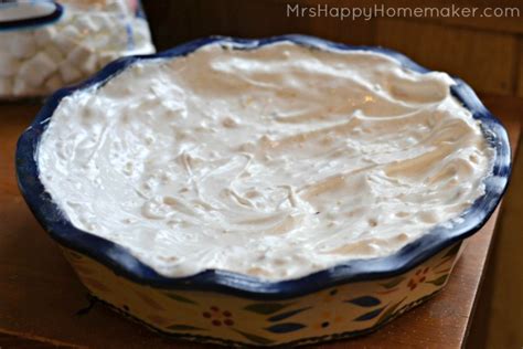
Give the 3D distance separating the blue rim of dish at pixel [251, 283] and the white whipped topping at pixel [263, 158].
Roughly 5.9 in.
Length of the white whipped topping (longest side)?
Roughly 10.5 in at its longest.
Please tell me how long the blue rim of dish at pixel [251, 283] is.
9.6 in.
